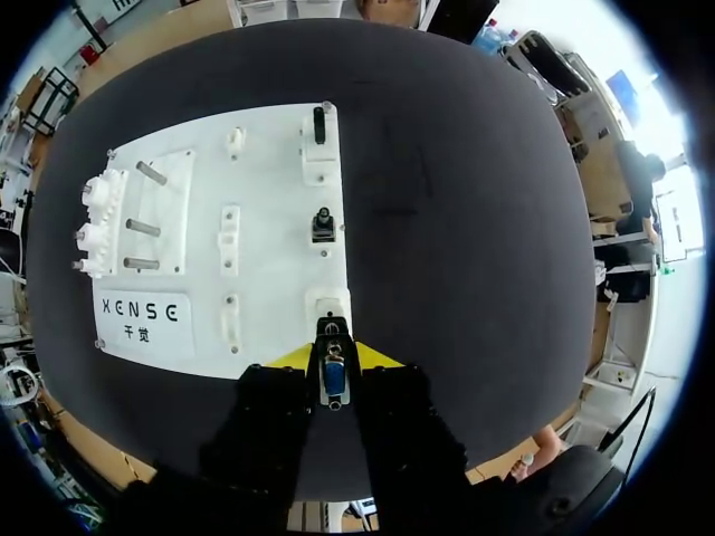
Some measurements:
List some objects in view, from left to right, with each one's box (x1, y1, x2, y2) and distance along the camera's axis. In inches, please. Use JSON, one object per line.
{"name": "white board", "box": [93, 103, 350, 379], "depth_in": 7.1}
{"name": "black plastic part", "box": [312, 208, 336, 243], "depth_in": 6.5}
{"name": "black plastic part", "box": [313, 107, 326, 145], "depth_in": 5.5}

